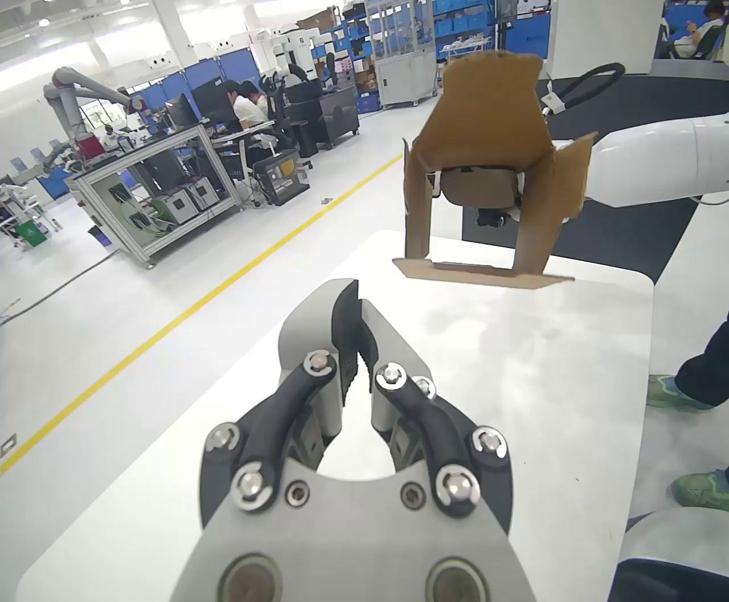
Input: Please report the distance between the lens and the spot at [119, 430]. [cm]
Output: 130.4
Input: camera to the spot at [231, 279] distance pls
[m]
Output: 2.046
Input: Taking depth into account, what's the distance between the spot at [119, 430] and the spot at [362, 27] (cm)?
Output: 823.7
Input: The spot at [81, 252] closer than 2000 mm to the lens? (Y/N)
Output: N
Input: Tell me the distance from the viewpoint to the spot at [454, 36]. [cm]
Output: 521.2
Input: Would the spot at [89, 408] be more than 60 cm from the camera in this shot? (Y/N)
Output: Y
